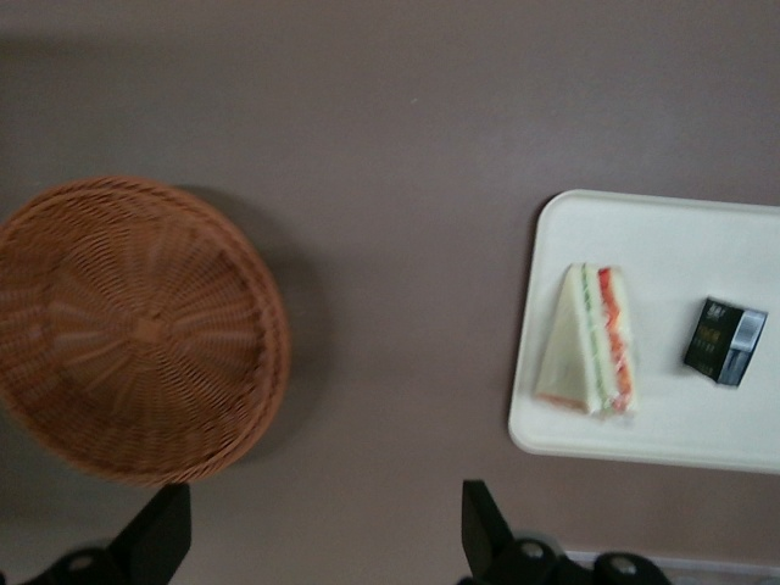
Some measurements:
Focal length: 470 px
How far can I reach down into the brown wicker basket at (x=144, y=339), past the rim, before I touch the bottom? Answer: 1.9 inches
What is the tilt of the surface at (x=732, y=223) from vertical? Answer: 89°
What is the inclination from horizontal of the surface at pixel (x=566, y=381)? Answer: 87°
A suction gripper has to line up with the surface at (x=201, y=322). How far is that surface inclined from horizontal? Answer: 4°
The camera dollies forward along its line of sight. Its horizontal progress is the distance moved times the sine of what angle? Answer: 11°
